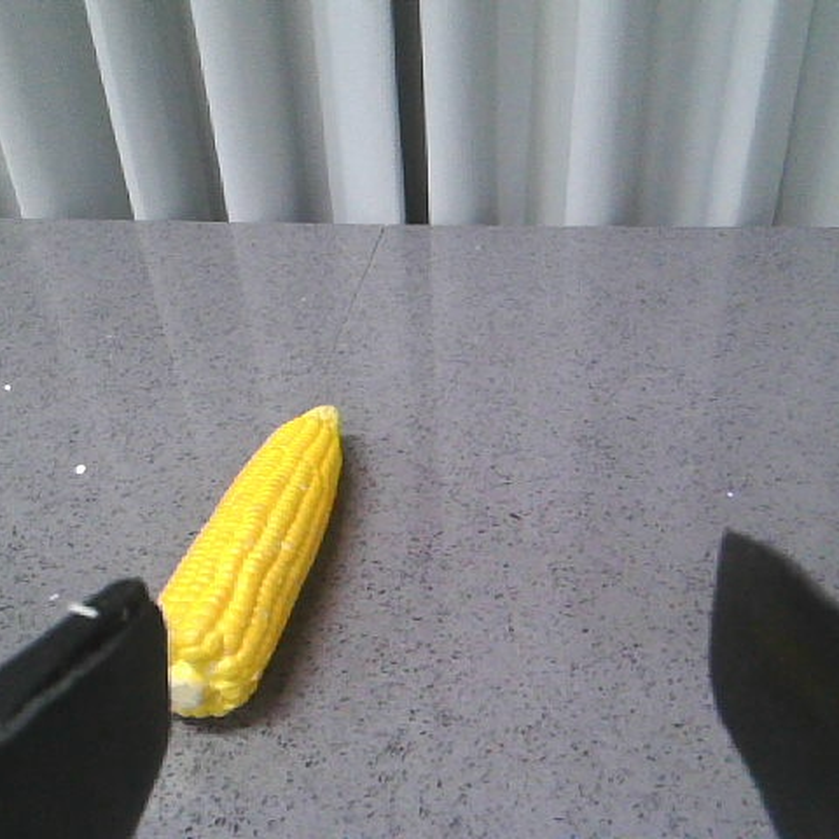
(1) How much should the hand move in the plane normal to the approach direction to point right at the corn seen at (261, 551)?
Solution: 2.7 inches to the left; 4.0 inches down.
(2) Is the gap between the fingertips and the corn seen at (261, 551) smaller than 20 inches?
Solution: Yes.
